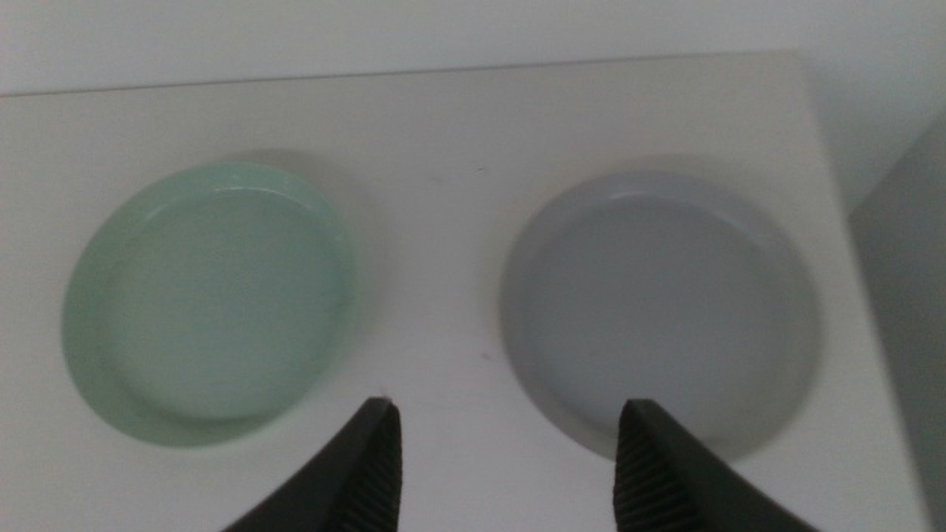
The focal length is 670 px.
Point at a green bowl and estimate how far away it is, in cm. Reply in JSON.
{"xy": [207, 302], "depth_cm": 43.3}
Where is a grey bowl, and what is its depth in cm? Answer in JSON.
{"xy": [658, 311], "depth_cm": 41.6}
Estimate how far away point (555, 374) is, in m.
0.405
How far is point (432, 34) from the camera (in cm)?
47.2
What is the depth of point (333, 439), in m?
0.096
